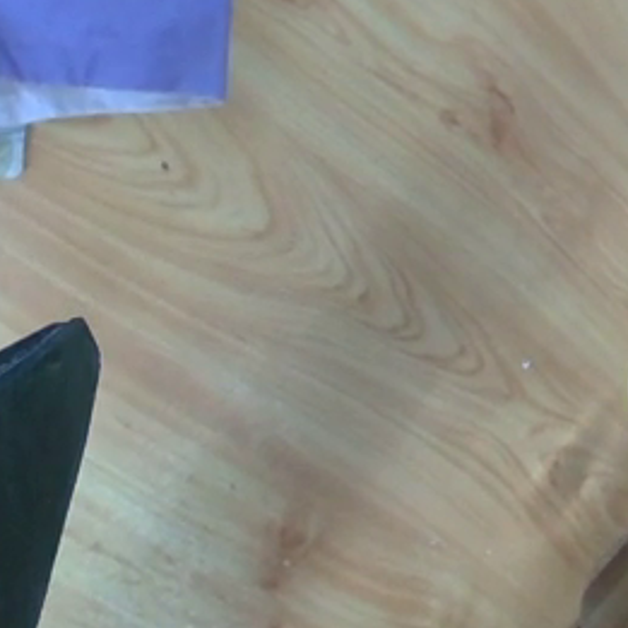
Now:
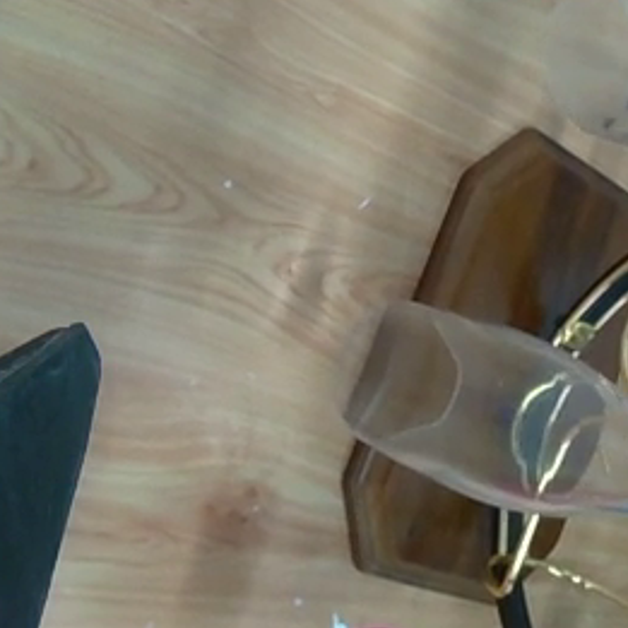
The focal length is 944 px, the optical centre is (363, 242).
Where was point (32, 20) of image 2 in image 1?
[405, 170]
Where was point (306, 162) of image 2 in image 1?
[603, 364]
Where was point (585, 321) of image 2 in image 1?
out of view
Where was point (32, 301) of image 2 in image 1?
[321, 419]
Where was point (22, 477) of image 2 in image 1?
on the gripper
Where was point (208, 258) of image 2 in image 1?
[485, 428]
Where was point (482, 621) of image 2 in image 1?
out of view
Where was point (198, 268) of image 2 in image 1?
[473, 434]
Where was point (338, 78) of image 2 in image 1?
out of view
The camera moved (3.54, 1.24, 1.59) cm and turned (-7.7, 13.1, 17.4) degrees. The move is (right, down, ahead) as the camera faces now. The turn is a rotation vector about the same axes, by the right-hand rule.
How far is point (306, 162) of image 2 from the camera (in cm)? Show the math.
Same point in image 1: (603, 364)
Lens distortion: small
Without the rotation = (603, 364) rotated by (7.7, -13.1, -17.4) degrees = (390, 194)
Disparity in x = 390 − 306 = 84 px
Pixels from centre = 390 − 363 = 27 px
Depth = (focal length × move right − pixels from centre × move ahead) ÷ disparity = (944 × 3.54 − 27 × 1.59) ÷ 84 = (3341.76 − 42.93) ÷ 84 = 3298.83 ÷ 84 = 39.3 cm
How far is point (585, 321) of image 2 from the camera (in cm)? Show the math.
Same point in image 1: out of view, so can't triangulate
Depth ≈ 42.5 cm
